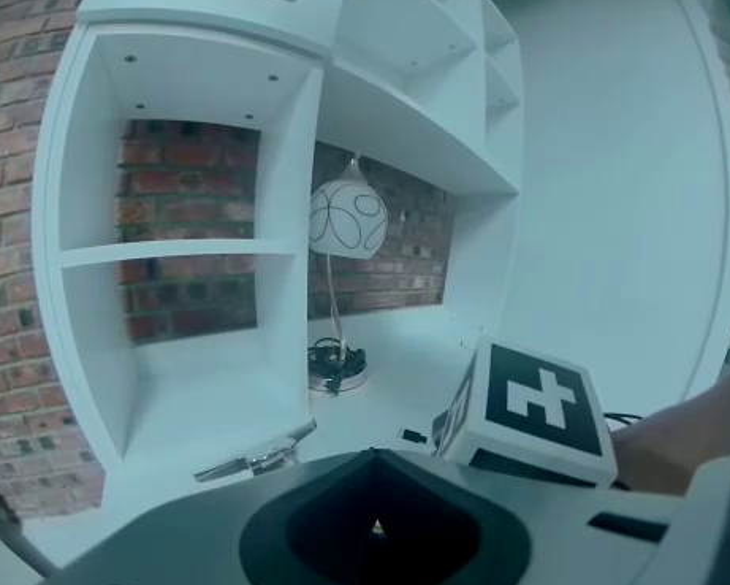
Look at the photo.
Query: Figure out whether the spot at (428, 271) or the white shelves at (201, 249) is nearer the camera.
Result: The white shelves at (201, 249)
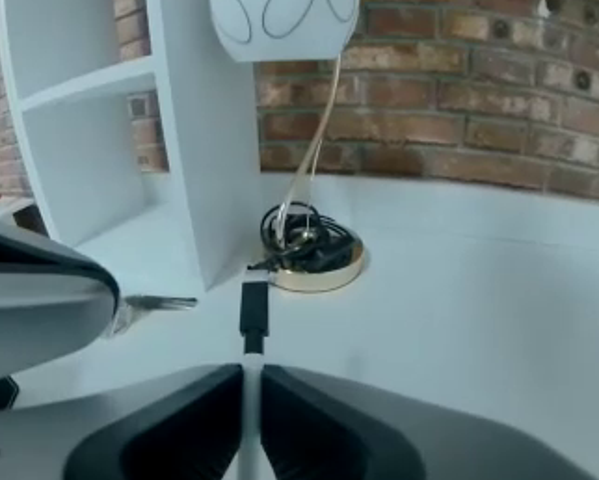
Query: Figure out whether the spot at (486, 244) or the spot at (205, 378) is nearer the camera.
Result: The spot at (205, 378)
